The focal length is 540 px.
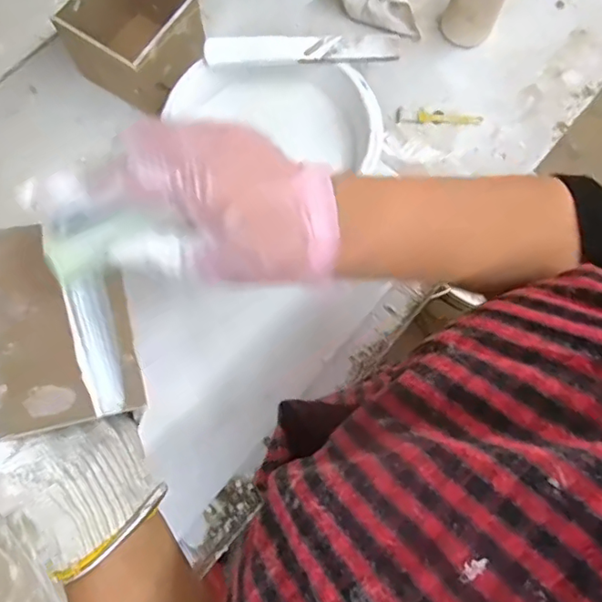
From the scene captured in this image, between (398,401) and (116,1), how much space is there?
1.873ft

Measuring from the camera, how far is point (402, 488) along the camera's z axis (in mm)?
201

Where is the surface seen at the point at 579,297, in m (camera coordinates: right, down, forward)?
(0.115, -0.002, 0.228)

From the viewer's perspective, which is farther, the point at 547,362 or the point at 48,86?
the point at 48,86

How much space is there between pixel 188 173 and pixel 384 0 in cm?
54.5

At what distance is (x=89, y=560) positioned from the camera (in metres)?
0.270

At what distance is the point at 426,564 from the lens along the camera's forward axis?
7.25 inches

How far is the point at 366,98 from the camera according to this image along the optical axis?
0.544 metres

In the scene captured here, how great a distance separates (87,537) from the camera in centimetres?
26.8

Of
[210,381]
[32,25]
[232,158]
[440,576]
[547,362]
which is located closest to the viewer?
[440,576]

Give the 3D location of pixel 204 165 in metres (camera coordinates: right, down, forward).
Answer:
(-0.043, -0.061, 0.235)

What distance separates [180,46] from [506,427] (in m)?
0.537

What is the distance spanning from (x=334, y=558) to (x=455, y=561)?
0.148ft

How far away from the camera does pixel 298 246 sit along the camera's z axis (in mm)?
256

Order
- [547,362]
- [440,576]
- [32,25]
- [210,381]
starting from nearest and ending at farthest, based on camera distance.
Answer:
[440,576] → [547,362] → [210,381] → [32,25]

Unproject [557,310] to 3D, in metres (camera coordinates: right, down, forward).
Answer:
(0.105, 0.003, 0.228)

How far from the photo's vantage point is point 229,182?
23.7 cm

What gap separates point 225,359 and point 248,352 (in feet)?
0.081

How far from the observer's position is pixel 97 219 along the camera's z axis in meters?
0.241

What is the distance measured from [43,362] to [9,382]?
16 mm

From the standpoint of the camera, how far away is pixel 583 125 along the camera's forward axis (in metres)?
1.352

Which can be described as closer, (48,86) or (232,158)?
(232,158)

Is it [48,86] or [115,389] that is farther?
[48,86]
